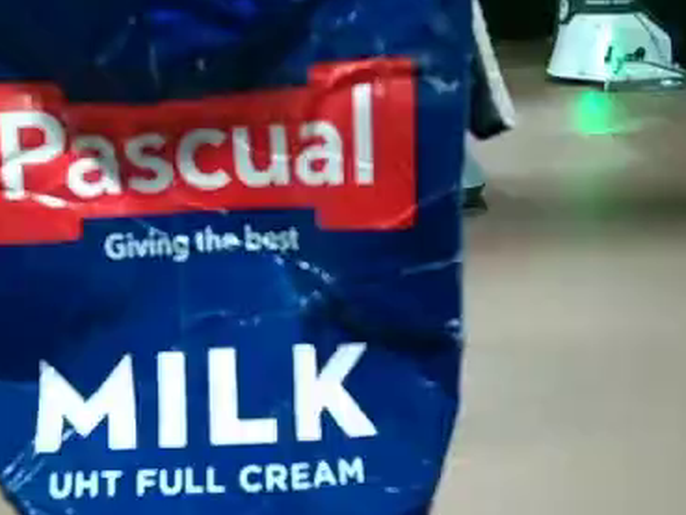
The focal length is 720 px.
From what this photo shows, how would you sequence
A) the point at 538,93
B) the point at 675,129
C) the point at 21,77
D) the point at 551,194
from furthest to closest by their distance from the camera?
the point at 538,93, the point at 675,129, the point at 551,194, the point at 21,77

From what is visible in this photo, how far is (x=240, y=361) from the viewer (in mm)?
85

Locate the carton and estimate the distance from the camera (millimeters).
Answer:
(199,257), 83 millimeters

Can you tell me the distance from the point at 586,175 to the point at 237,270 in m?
0.74

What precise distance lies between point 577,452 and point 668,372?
102 millimetres

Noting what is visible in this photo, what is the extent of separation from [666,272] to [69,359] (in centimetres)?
52.9

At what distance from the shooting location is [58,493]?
0.08 meters

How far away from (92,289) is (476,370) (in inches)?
14.03

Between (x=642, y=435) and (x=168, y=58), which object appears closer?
(x=168, y=58)

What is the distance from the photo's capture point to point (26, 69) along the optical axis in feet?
0.25

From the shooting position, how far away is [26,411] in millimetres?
82

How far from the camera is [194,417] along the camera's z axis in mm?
84

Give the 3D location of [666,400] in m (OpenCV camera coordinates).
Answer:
(0.170, 0.076, 0.387)

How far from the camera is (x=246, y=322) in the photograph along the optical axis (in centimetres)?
8.5

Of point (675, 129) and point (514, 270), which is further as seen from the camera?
point (675, 129)

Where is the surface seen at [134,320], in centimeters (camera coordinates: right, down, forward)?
(-2.5, 0.7, 8.3)

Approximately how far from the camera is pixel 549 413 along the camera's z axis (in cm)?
37.8

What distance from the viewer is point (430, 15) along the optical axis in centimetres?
7.9
